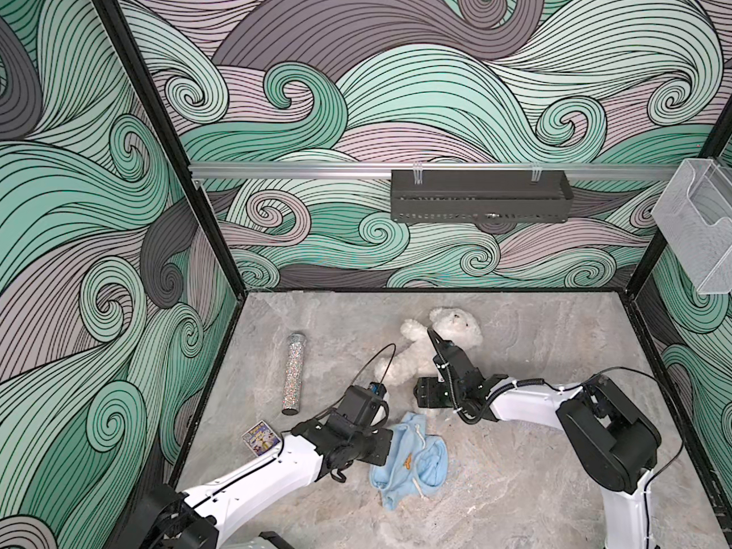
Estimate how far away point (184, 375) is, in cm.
99.3
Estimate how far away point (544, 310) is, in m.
1.19
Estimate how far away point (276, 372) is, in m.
1.04
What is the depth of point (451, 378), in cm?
77.2
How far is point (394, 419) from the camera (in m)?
0.96
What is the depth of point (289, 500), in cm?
84.7
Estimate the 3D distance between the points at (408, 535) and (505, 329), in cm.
58.5
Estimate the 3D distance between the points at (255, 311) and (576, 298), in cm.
93.6
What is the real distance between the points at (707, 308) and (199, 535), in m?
1.08
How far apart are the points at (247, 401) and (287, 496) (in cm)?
26.1
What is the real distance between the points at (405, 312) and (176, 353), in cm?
58.2
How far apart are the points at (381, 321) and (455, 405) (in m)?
0.46
